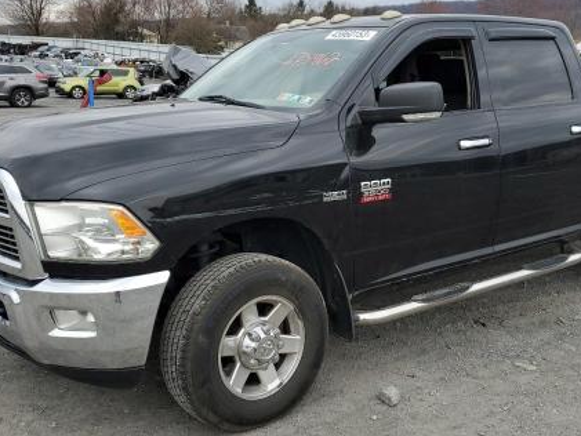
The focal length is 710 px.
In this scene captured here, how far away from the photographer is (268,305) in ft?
11.3

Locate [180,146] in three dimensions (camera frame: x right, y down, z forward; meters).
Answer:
(-0.49, -0.32, 3.22)

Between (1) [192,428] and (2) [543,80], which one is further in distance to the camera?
(2) [543,80]

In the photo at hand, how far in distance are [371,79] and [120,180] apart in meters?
1.49

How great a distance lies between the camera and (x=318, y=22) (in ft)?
15.2

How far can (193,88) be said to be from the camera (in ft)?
15.4

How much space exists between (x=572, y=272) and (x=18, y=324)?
4.60 meters

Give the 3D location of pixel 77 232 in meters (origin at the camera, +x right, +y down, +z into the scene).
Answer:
(-0.87, 0.06, 2.97)

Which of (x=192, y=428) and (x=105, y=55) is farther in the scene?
(x=105, y=55)

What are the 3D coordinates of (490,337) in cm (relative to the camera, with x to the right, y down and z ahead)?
(132, 79, 459)

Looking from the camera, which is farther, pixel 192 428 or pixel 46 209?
pixel 192 428

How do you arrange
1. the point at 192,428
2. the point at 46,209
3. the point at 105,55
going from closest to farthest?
the point at 46,209 → the point at 192,428 → the point at 105,55

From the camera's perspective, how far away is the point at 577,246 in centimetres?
664

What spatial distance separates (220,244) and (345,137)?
0.84 metres

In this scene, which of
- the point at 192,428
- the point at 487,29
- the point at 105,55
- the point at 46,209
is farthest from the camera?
the point at 105,55

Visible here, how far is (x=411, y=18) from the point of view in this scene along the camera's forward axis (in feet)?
13.4

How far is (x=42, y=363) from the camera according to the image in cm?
317

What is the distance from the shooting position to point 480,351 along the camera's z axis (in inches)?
172

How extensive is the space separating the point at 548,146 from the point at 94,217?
2905 mm

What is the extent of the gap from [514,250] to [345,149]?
1616mm

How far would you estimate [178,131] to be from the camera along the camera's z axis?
10.9ft

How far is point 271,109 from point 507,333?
2.23m

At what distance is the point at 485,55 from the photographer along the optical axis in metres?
4.33
